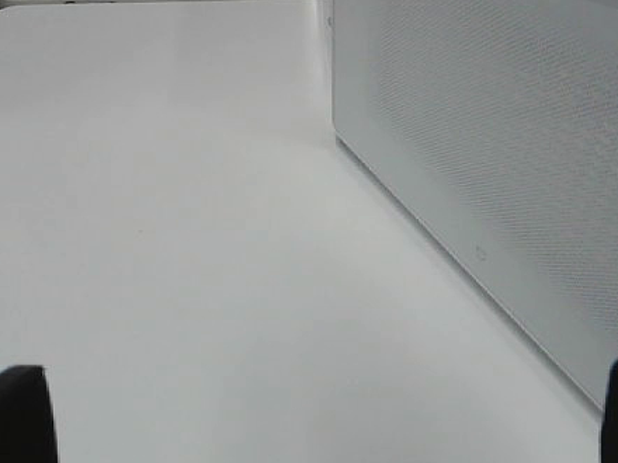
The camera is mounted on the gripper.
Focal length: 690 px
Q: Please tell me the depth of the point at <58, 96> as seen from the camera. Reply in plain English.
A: The camera sees the point at <58, 96> at a depth of 59.2 cm.
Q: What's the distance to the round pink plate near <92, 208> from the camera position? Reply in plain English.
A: I can't see the round pink plate here.
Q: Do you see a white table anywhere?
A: Yes.
